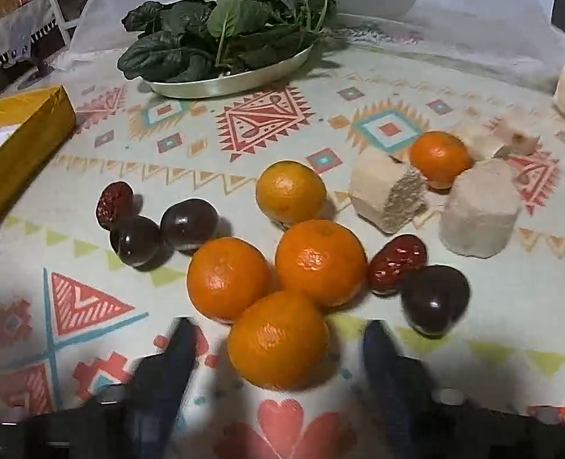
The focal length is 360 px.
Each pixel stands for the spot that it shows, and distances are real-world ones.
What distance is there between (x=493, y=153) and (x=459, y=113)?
0.292ft

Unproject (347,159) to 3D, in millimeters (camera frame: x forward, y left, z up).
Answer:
(214, -40, 43)

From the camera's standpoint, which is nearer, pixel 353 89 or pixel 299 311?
pixel 299 311

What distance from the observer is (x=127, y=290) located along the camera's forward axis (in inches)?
6.51

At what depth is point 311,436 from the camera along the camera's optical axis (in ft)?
0.375

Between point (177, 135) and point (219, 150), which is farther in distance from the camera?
point (177, 135)

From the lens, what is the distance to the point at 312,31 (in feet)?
0.883

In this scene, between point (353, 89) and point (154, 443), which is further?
point (353, 89)

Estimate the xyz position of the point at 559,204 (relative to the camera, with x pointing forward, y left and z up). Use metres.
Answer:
(0.172, -0.172, 0.016)

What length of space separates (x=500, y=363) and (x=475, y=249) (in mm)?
55

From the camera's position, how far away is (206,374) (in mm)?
135

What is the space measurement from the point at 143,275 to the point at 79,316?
41 millimetres

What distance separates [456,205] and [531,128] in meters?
0.120

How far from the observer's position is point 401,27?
30.7 cm

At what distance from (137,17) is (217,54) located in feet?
0.441

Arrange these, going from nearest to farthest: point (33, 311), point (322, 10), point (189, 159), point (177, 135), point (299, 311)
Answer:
point (299, 311), point (33, 311), point (189, 159), point (177, 135), point (322, 10)

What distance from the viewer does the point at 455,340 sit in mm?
132

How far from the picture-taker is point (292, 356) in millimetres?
108

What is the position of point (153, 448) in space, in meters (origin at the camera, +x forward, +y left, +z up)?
(0.065, 0.029, -0.049)

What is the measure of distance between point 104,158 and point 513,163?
0.971 feet

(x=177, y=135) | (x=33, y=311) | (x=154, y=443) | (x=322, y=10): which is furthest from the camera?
(x=322, y=10)

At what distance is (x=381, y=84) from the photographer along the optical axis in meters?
0.275

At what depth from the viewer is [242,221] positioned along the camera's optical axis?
7.39 inches
